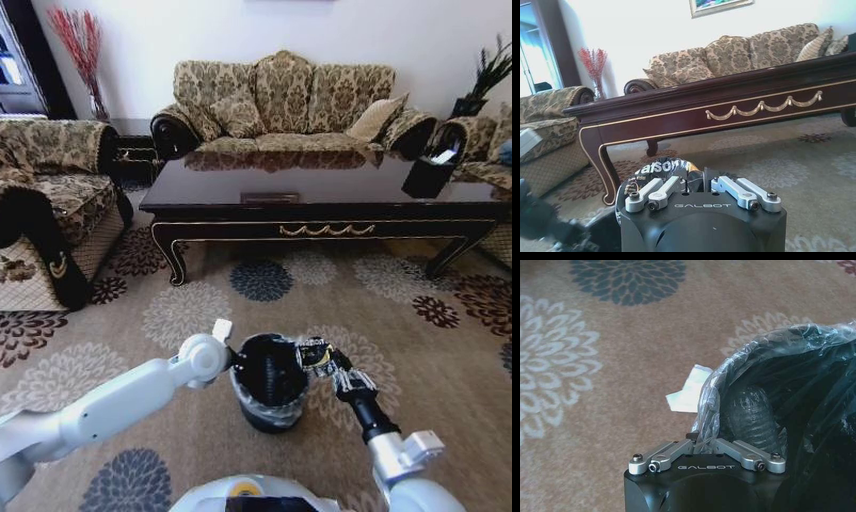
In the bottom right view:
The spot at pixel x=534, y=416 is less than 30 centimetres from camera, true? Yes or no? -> no
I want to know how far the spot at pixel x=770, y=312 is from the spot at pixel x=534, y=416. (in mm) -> roughly 704 millimetres
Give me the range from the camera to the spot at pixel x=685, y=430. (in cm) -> It's about 46 centimetres away.
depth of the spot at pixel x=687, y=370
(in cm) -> Looks like 53 centimetres.
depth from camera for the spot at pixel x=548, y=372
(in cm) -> The camera is 48 centimetres from the spot at pixel x=548, y=372.
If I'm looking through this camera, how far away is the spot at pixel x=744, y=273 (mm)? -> That's 737 millimetres.
